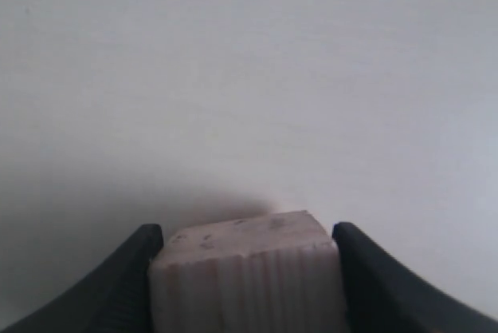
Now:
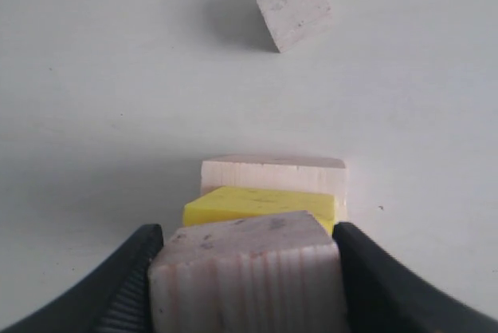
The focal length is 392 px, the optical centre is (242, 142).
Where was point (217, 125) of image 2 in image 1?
out of view
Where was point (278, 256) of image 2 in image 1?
moved
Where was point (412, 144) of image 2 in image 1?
[28, 96]
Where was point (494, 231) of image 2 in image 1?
hidden
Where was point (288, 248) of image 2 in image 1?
moved
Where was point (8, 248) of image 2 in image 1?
out of view
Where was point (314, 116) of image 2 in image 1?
out of view
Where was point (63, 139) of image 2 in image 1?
out of view
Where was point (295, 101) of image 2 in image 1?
out of view
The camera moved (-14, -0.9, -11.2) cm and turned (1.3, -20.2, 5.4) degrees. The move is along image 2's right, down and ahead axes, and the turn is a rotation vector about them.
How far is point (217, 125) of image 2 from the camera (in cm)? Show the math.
Match in image 1: out of view, so can't triangulate
Depth ~ 30.0 cm
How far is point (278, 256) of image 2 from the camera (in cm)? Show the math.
Match in image 1: it moved, so can't triangulate
Depth ~ 9.5 cm
